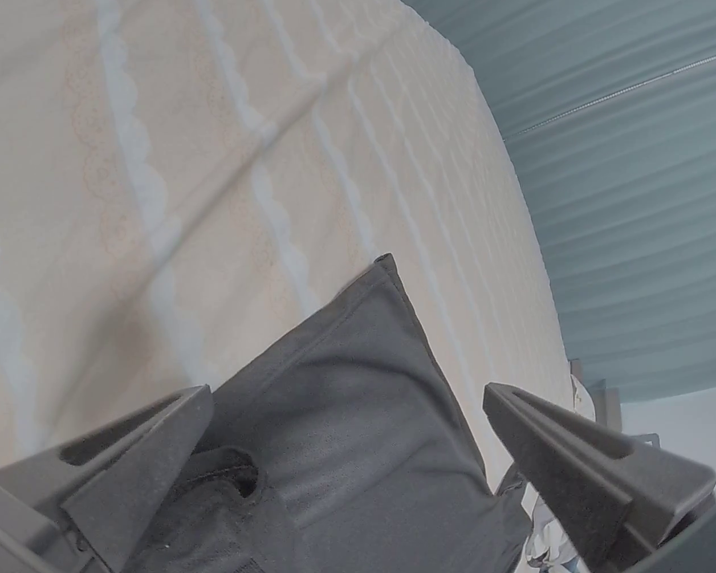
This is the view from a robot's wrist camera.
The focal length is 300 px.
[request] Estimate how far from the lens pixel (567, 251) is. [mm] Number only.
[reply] 1315
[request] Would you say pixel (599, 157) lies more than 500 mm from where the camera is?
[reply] yes
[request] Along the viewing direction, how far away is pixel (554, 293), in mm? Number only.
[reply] 1444
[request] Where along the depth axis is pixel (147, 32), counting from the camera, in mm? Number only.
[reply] 108
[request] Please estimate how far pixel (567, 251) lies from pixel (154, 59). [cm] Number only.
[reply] 168.2
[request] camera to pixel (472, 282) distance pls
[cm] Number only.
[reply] 39.7
